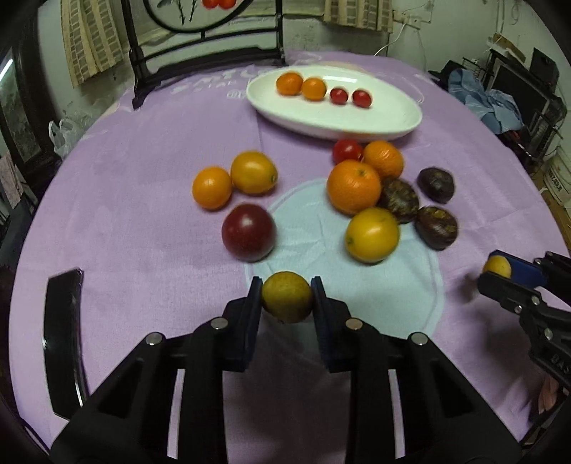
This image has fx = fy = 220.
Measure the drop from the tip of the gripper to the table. 0.016 m
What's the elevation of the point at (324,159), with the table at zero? 0.000 m
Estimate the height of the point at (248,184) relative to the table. 0.015 m
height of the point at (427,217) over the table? 0.016 m
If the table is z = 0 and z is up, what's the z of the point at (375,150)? 0.029 m
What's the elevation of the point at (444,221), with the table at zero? 0.020 m
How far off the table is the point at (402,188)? 0.019 m
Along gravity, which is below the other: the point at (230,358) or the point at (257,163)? the point at (257,163)
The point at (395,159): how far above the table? 0.028 m
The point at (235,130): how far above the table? 0.000 m
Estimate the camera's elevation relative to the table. 0.144 m
